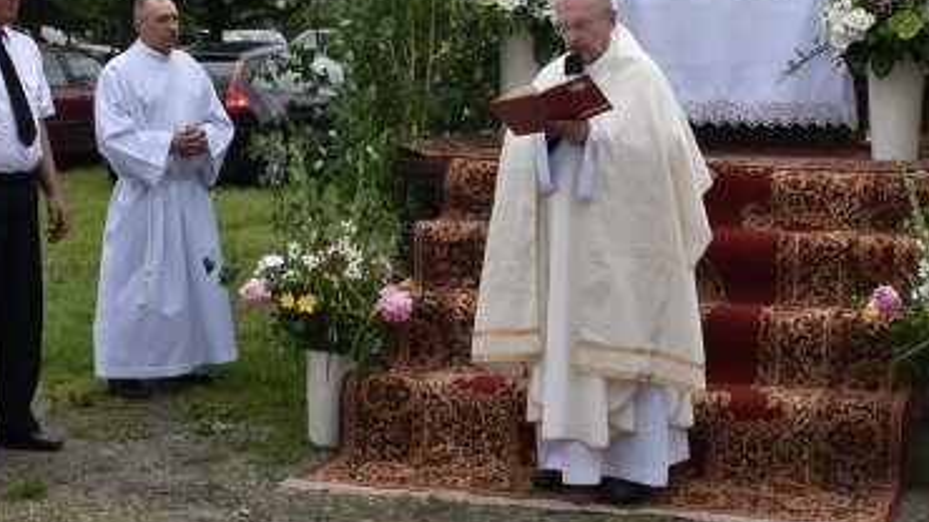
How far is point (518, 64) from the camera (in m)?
9.02
